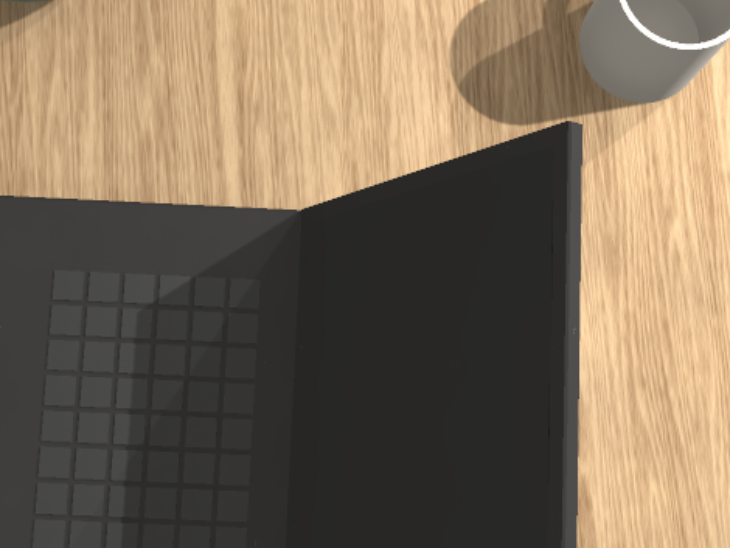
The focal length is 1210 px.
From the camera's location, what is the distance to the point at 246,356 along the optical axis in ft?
2.140

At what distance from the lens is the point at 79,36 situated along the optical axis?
694 millimetres

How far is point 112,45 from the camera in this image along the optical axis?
69.3 centimetres

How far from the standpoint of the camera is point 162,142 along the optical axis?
68.5 centimetres

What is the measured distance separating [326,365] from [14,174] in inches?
8.27

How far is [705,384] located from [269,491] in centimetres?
24.8

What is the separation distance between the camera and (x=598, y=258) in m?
0.684

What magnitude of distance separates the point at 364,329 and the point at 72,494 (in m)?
0.181

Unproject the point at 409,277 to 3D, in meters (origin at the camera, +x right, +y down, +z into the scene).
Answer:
(0.021, 0.002, 0.575)

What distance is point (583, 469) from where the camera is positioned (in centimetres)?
66.3

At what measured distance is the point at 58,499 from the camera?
24.97 inches

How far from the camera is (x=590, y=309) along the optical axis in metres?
0.679

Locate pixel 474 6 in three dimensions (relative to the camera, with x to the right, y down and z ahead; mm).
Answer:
(63, -154, 708)

